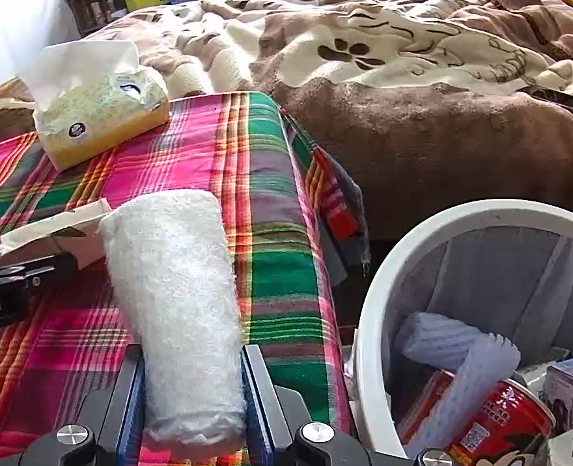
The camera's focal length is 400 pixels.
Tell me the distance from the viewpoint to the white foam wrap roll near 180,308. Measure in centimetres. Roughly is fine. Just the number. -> 11
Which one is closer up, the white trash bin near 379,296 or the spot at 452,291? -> white trash bin near 379,296
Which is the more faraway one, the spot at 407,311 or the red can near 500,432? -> spot at 407,311
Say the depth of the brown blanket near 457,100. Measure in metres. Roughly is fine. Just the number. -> 0.55
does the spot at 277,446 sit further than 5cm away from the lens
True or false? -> True
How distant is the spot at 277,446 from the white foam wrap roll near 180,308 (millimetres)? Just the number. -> 52
